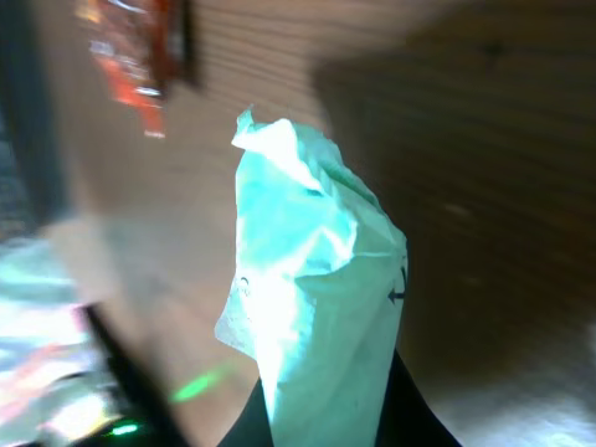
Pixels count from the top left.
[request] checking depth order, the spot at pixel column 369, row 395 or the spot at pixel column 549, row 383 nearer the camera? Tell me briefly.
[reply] That's the spot at pixel column 369, row 395.
